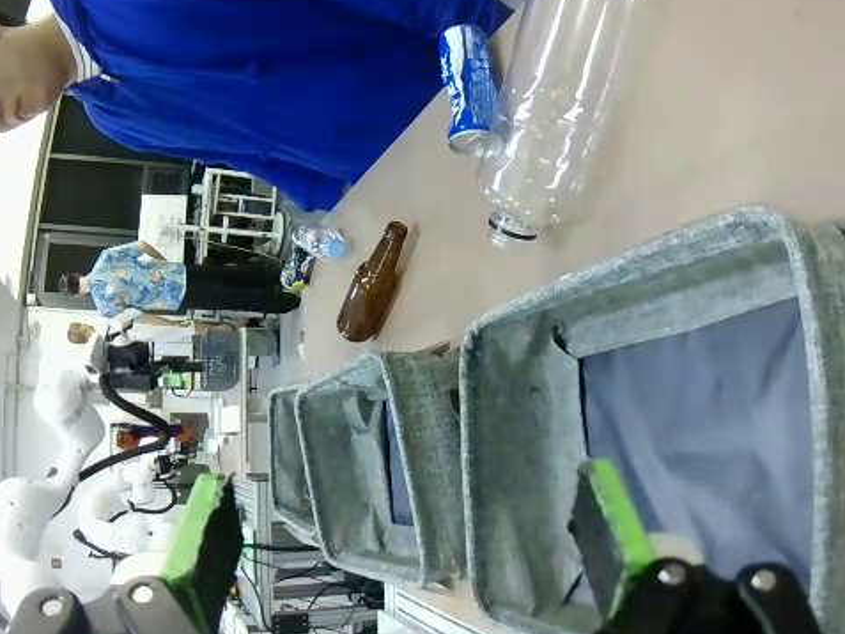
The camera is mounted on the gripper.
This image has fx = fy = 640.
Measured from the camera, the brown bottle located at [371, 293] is 81.3 cm away.
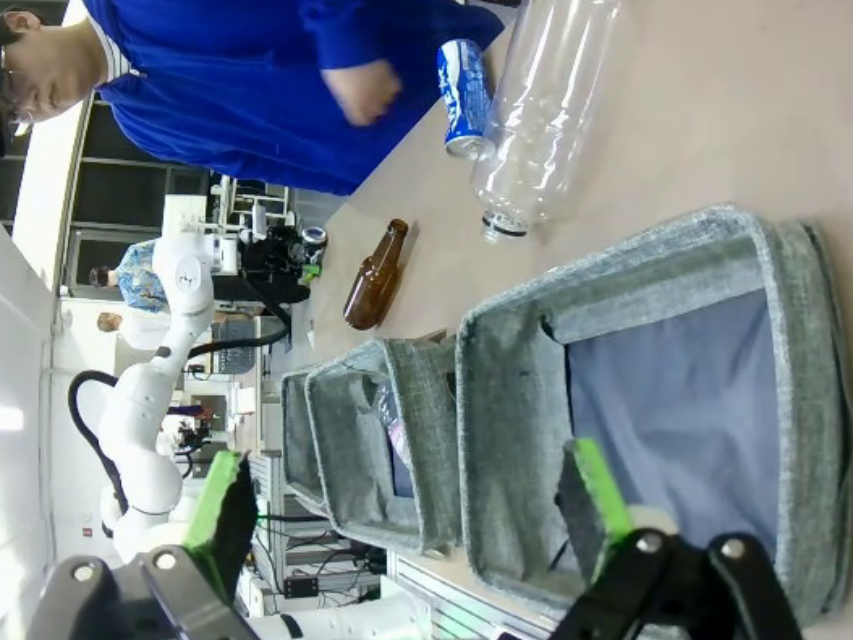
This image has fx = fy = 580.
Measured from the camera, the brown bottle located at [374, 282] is 81.2 cm away.
